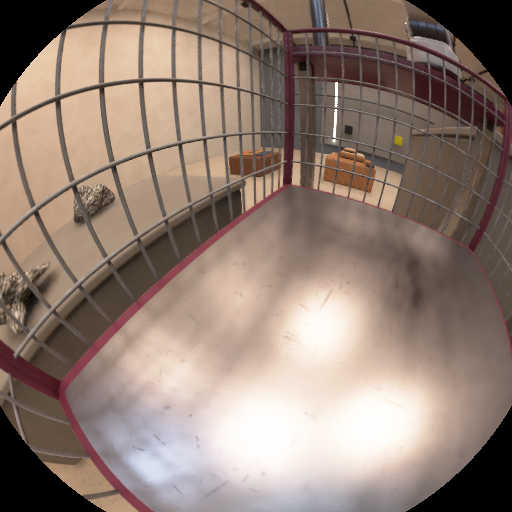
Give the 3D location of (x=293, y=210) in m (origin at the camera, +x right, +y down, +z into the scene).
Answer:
(0.059, -0.072, 0.273)

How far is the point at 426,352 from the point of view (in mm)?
87

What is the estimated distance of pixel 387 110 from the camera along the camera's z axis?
279.0cm

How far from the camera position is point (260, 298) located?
0.147 meters

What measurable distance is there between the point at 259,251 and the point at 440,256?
29.5 cm

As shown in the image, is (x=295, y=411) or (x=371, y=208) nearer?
(x=295, y=411)

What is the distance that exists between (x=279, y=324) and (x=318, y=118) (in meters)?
6.210

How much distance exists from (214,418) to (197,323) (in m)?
0.074

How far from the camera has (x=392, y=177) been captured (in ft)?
10.054

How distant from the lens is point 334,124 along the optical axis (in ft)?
12.847

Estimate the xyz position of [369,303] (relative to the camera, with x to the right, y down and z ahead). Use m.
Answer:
(0.103, 0.043, 0.135)

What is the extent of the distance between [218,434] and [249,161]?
2458mm

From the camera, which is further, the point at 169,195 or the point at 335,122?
the point at 335,122

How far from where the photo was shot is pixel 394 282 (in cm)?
15.1

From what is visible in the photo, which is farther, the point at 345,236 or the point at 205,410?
the point at 345,236

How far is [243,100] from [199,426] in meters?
6.201

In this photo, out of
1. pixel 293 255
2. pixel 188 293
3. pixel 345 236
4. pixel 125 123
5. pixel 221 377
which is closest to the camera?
pixel 221 377

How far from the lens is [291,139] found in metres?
0.316

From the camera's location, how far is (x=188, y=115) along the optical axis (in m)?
2.857

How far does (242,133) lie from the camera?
0.637 feet

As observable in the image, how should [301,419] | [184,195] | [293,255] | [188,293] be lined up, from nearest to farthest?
[301,419], [188,293], [293,255], [184,195]

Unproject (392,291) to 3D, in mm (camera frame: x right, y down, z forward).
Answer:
(139, 36, 142)

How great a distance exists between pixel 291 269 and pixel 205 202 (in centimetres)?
38.9
